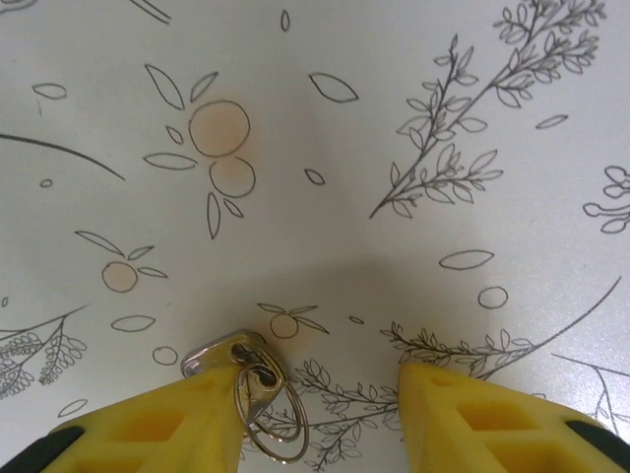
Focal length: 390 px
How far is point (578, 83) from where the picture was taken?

Along the camera's viewing axis, point (578, 83) is 71 millimeters out.

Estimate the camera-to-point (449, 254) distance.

The z-distance from the camera to point (449, 254) is 83 millimeters.

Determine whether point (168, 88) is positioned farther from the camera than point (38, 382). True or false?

False

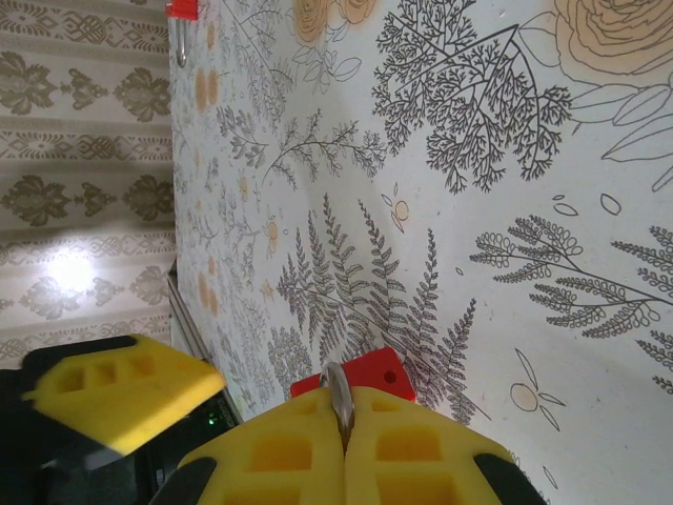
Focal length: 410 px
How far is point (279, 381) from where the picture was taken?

Along the camera's viewing axis, point (279, 381) is 279 millimeters out.

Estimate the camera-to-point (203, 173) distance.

The z-distance from the camera to point (203, 173) is 395 millimeters.

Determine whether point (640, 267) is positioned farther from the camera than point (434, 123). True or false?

False

